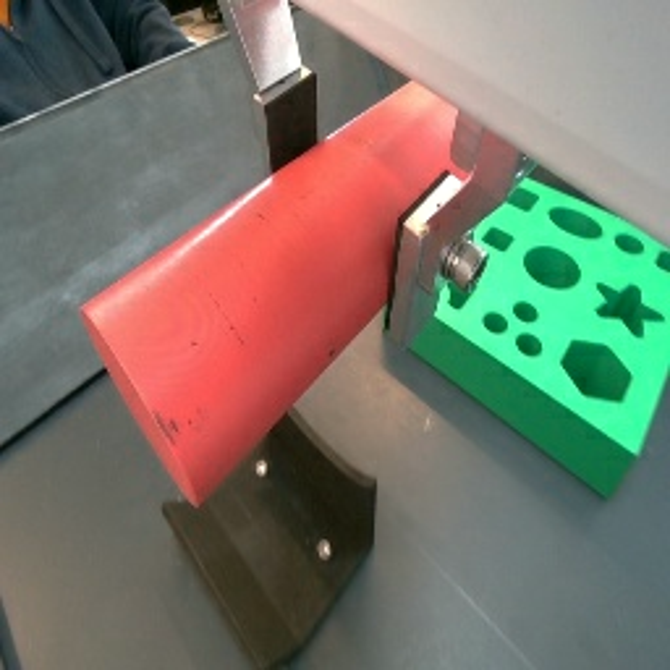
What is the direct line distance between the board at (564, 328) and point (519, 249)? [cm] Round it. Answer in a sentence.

The straight-line distance between the board at (564, 328) and point (519, 249) is 9 cm.

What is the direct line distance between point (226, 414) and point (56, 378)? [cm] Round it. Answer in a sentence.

The straight-line distance between point (226, 414) and point (56, 378) is 39 cm.

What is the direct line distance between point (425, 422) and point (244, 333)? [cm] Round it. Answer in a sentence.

The straight-line distance between point (425, 422) and point (244, 333) is 30 cm.

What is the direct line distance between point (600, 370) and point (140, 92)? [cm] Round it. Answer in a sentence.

The straight-line distance between point (600, 370) and point (140, 92) is 53 cm.

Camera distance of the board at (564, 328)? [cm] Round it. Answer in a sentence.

Relative to the camera, the board at (564, 328) sits at a depth of 36 cm.

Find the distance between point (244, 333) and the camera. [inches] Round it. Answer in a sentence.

Point (244, 333) appears at a camera distance of 4 in.

